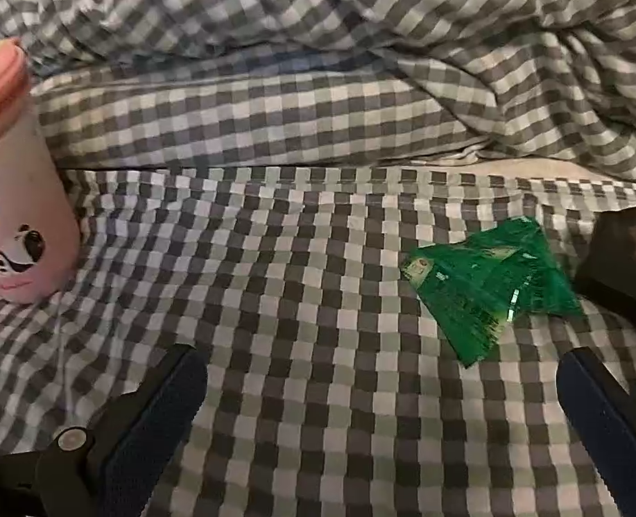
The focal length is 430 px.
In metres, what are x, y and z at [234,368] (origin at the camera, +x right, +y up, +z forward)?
(-0.037, -0.048, 0.182)

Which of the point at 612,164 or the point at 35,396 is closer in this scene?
the point at 35,396

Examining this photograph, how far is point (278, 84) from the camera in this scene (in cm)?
23.9

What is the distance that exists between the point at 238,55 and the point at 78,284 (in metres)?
0.170

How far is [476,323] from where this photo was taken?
0.178 m

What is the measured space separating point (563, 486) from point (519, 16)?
0.799 ft

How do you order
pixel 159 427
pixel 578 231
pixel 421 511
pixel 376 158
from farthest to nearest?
pixel 376 158 > pixel 578 231 > pixel 421 511 > pixel 159 427

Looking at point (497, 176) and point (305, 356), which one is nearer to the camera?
point (305, 356)

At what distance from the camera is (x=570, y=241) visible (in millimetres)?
215

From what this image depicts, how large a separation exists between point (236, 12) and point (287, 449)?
0.210m

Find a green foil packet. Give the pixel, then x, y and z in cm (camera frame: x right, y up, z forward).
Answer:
(491,285), at (7.6, -1.3, 17.8)

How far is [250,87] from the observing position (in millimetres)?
238

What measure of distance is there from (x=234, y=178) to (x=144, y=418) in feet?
0.650

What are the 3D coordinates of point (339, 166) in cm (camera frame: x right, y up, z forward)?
(1.3, 5.9, 26.9)

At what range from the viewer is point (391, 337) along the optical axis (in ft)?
0.615

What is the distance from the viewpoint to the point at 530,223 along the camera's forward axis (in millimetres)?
211

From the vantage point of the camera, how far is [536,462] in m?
0.141

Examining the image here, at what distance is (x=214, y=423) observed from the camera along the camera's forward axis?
0.538 feet
